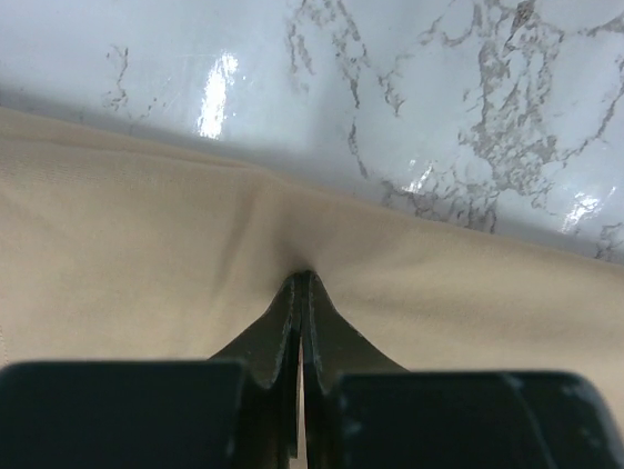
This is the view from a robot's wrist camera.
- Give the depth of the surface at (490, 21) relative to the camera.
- Approx. 11.7 cm
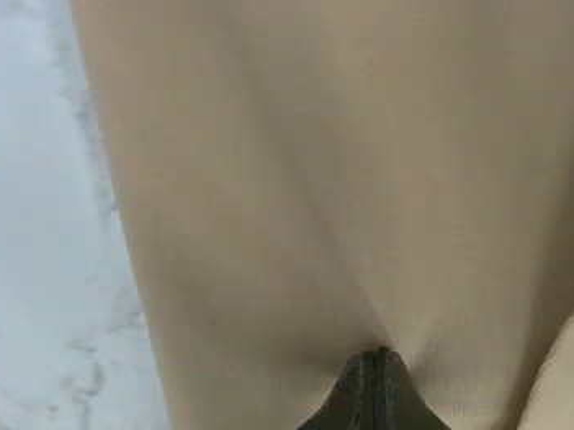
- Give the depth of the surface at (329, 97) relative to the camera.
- Approx. 13.1 cm
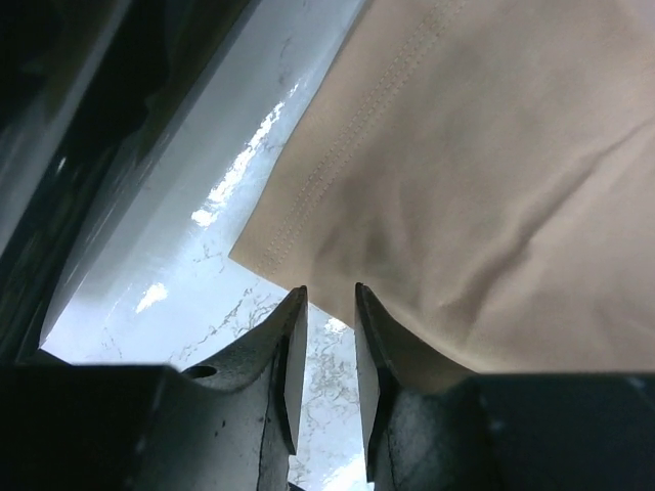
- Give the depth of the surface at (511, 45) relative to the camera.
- Approx. 13.4 cm
